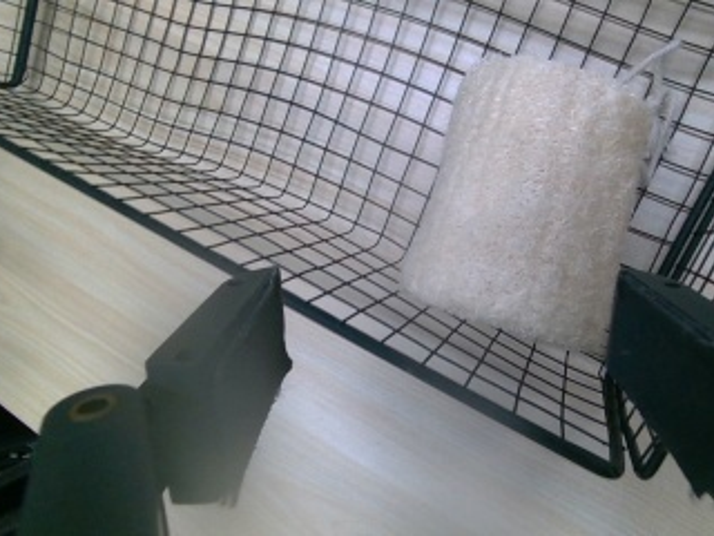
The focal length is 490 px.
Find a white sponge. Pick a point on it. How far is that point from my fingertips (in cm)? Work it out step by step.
Where the fingertips would meet: pixel (441, 295), depth ≈ 11.2 cm
White sponge: pixel (514, 253), depth ≈ 13.1 cm
Ahead = object depth - fingertip depth = 13.1 - 11.2 = 1.9 cm
Right of the fingertips ≈ 2.1 cm
Down from the fingertips ≈ -1.0 cm
Distance = √(ahead² + right² + down²) = √(1.9² + 2.1² + (-1.0)²) = 3.0 cm
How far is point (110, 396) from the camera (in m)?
0.06
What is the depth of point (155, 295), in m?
0.27
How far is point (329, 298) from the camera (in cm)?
22.8
